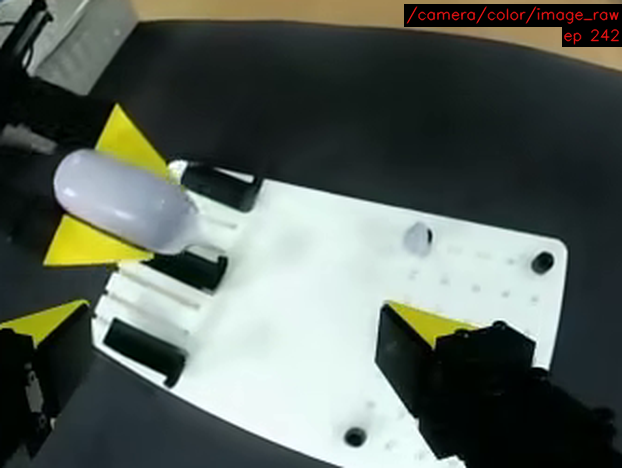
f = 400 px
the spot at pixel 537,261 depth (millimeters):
212
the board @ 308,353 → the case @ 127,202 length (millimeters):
149
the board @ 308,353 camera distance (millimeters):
226
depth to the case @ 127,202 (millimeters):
112
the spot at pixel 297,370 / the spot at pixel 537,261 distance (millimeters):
156
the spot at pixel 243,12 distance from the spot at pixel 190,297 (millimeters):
1656
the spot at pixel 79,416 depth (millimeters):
234
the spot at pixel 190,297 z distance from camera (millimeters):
251
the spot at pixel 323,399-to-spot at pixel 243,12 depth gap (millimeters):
1324
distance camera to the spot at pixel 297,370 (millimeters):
223
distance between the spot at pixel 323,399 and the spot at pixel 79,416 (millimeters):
180
